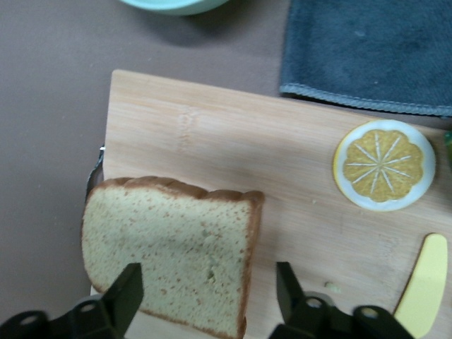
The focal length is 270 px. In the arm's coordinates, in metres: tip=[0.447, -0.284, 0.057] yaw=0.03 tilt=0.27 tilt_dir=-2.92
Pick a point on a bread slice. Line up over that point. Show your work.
Bread slice: pixel (191, 236)
Where the gripper would land: (224, 246)
Offset right in the image ~ -0.025 m
Offset up in the image ~ 0.005 m
Image right, in the arm's axes = (cos(yaw), sin(yaw)) = (cos(0.03), sin(0.03)) = (1.000, 0.030)
Image up, in the arm's axes = (-sin(yaw), cos(yaw)) = (-0.030, 1.000)
Move = offset right * image right + offset up * image up = -0.025 * (1.000, 0.030) + 0.005 * (-0.030, 1.000) = (-0.025, 0.004) m
Target = tip + move = (0.447, -0.284) + (-0.025, 0.004) = (0.422, -0.280) m
Distance to move = sqrt((-0.025)**2 + 0.004**2) = 0.025 m
Lined up to begin with (within 0.02 m)? 0.025 >= 0.02, so no
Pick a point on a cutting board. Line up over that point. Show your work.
Cutting board: pixel (212, 138)
Where the gripper would land: (224, 246)
Offset right in the image ~ -0.012 m
Offset up in the image ~ 0.075 m
Image right, in the arm's axes = (cos(yaw), sin(yaw)) = (cos(0.03), sin(0.03)) = (1.000, 0.030)
Image up, in the arm's axes = (-sin(yaw), cos(yaw)) = (-0.030, 1.000)
Move = offset right * image right + offset up * image up = -0.012 * (1.000, 0.030) + 0.075 * (-0.030, 1.000) = (-0.014, 0.075) m
Target = tip + move = (0.447, -0.284) + (-0.014, 0.075) = (0.433, -0.209) m
Distance to move = sqrt((-0.014)**2 + 0.075**2) = 0.076 m
Lined up to begin with (within 0.02 m)? 0.076 >= 0.02, so no
